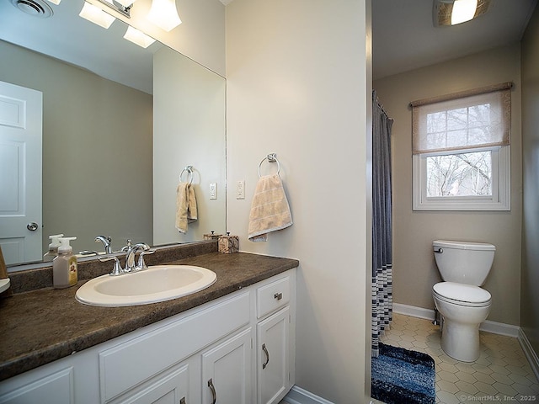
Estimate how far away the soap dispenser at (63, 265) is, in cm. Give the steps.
Edges: (64, 236), (65, 288)
Actual size ≈ 19.5 cm
Size in the image = sqrt((65 - 64)^2 + (288 - 236)^2) = 52 px
Focal length ≈ 250 px
Distance = focal length * actual size / size in the image = 250 * 19.5 / 52 = 93.8 cm
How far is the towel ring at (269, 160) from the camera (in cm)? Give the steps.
Edges: (275, 153), (259, 177)
Actual size ≈ 17.8 cm
Size in the image = sqrt((275 - 259)^2 + (177 - 153)^2) = 29 px
Distance = focal length * actual size / size in the image = 250 * 17.8 / 29 = 153.4 cm
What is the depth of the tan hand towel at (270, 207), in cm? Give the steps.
Edges: (266, 175), (266, 239)
Actual size ≈ 37.3 cm
Size in the image = 239 - 175 = 64 px
Distance = focal length * actual size / size in the image = 250 * 37.3 / 64 = 145.7 cm
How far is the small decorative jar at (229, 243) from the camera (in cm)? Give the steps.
Edges: (217, 243), (239, 243)
Actual size ≈ 14.5 cm
Size in the image = 239 - 217 = 22 px
Distance = focal length * actual size / size in the image = 250 * 14.5 / 22 = 164.8 cm
